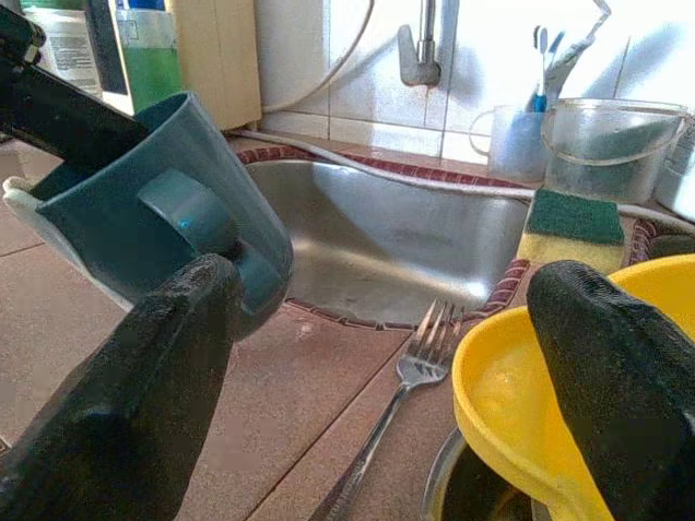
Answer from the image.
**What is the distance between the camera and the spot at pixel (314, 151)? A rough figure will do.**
Maybe 25 inches.

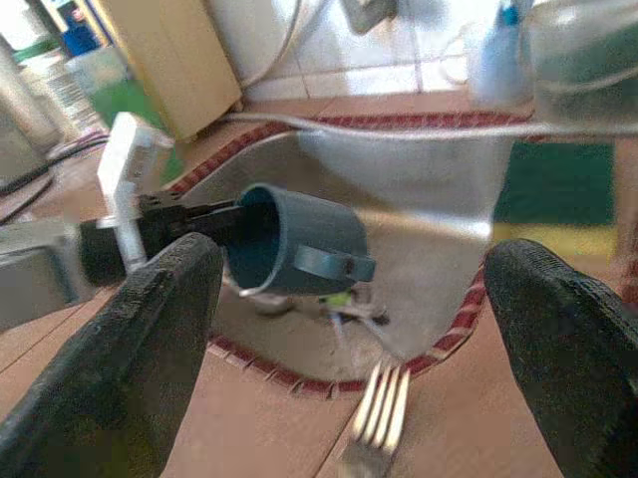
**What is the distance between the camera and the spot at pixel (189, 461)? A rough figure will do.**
Maybe 9 inches.

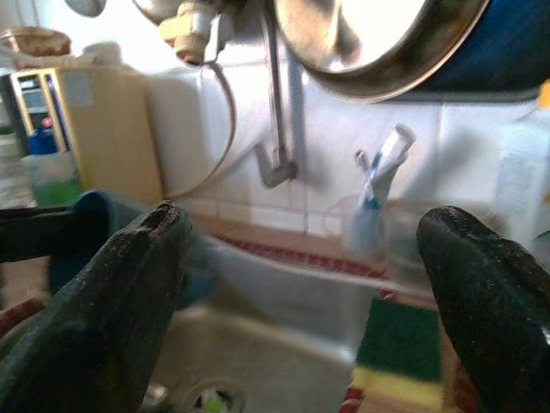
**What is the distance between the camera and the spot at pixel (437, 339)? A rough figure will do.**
Maybe 12 inches.

